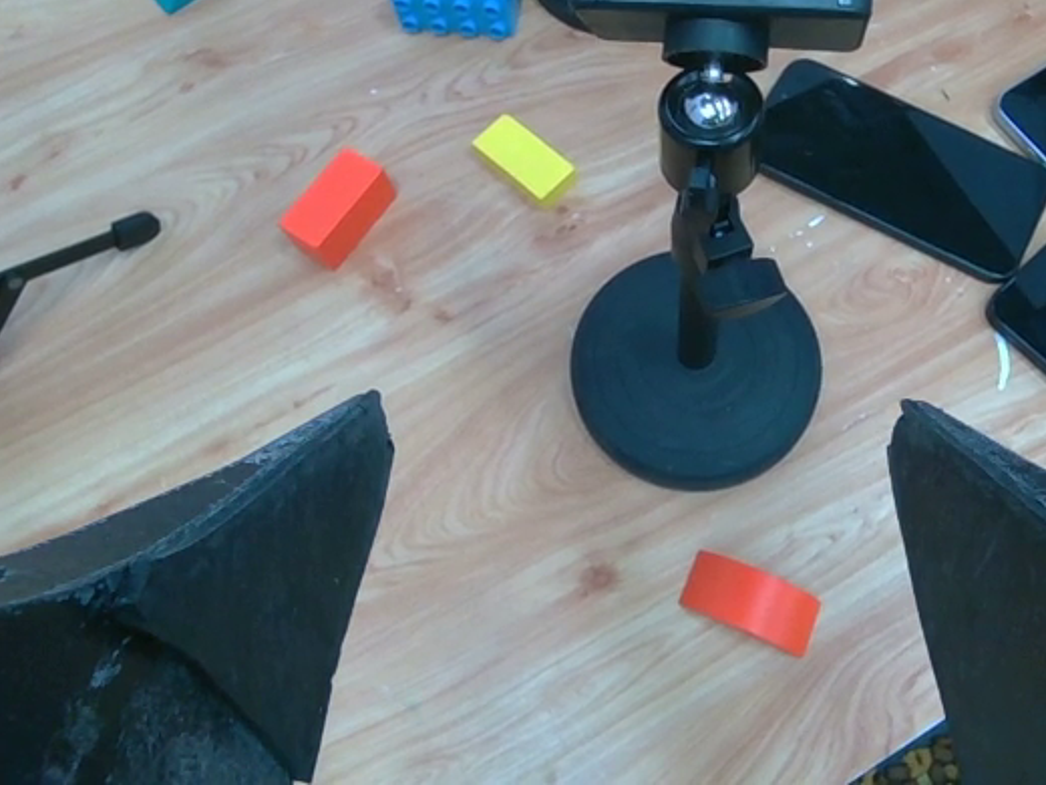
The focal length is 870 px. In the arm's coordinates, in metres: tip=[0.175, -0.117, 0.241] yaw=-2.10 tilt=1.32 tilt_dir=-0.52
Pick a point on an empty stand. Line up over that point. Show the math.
Empty stand: pixel (696, 365)
Spot straight below the gripper: (662, 584)
Offset right in the picture ≈ 0.015 m
Offset up in the picture ≈ 0.087 m
Picture right, in the arm's axes = (cos(yaw), sin(yaw)) = (cos(-2.10), sin(-2.10)) = (-0.505, -0.863)
Picture up, in the arm's axes = (-sin(yaw), cos(yaw)) = (0.863, -0.505)
Move = offset right · picture right + offset up · picture up = 0.015 · (-0.505, -0.863) + 0.087 · (0.863, -0.505) = (0.068, -0.057) m
Target = tip + move = (0.175, -0.117) + (0.068, -0.057) = (0.243, -0.174) m
Distance to move = √(0.068² + (-0.057)²) = 0.089 m
Lined up before the move (within 0.02 m)? 0.089 ≥ 0.02, so no
